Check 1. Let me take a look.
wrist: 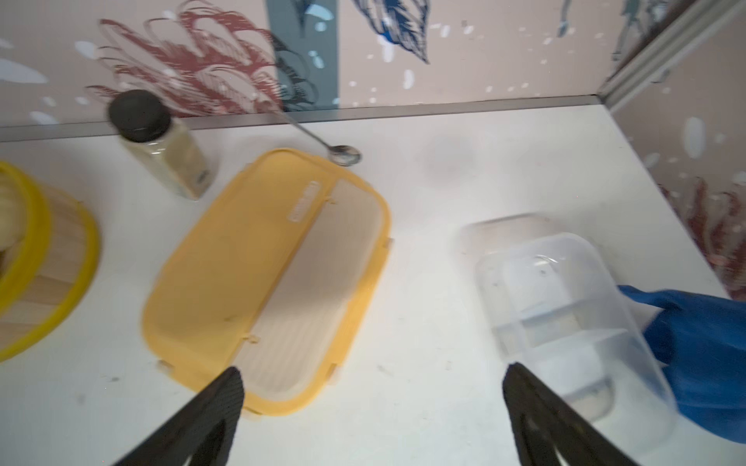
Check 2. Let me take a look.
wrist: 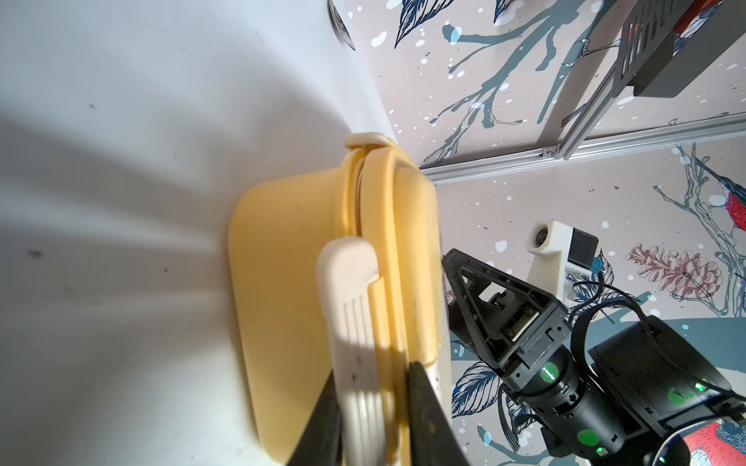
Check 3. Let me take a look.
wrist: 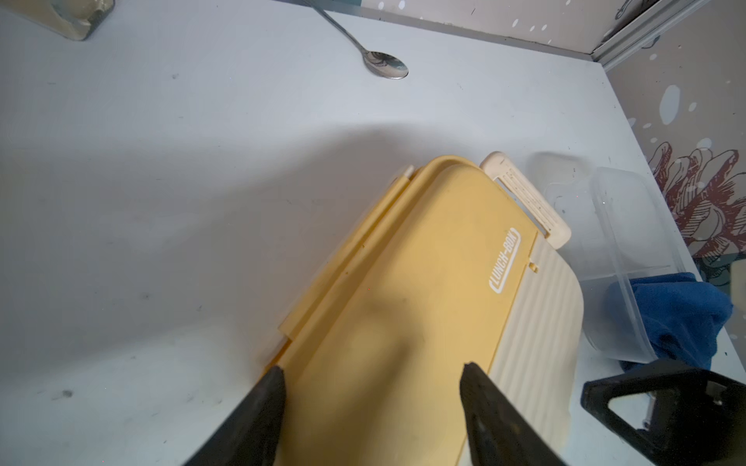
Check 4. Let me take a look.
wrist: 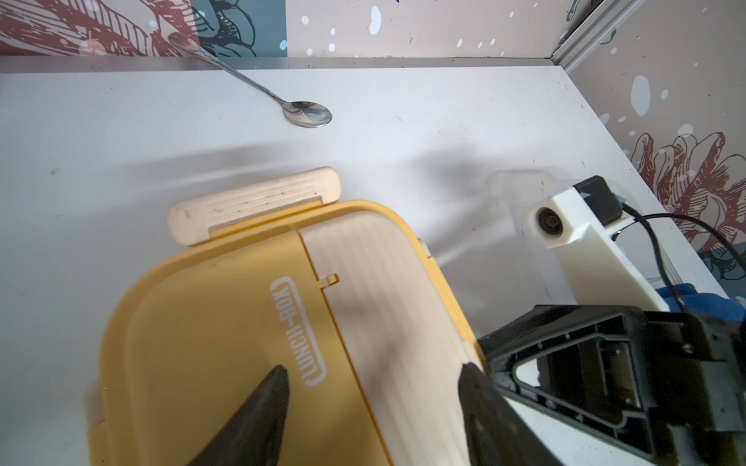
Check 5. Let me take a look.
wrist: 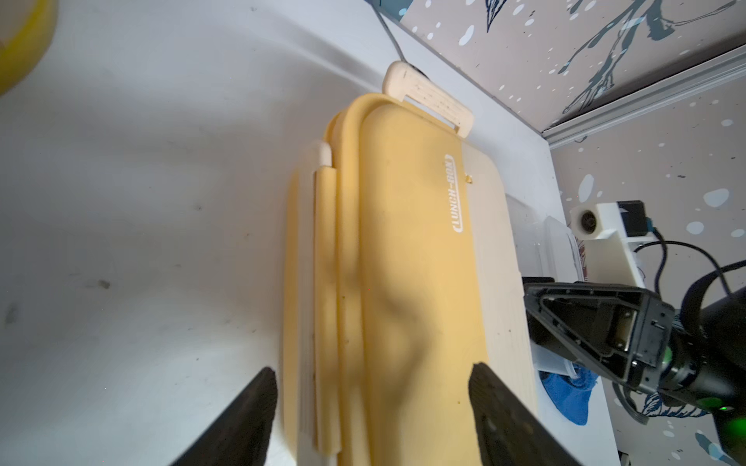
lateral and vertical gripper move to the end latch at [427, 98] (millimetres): 36 right; 82 up
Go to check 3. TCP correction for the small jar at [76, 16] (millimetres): 181 left; 124 up
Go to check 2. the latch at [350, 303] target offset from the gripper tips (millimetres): 6 left; 41 up; 10 back
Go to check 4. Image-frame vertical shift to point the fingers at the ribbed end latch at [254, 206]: up
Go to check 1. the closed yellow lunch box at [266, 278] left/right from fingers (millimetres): 82 left
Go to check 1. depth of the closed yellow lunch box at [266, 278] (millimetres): 204
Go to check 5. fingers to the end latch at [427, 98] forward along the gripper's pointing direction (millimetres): 121
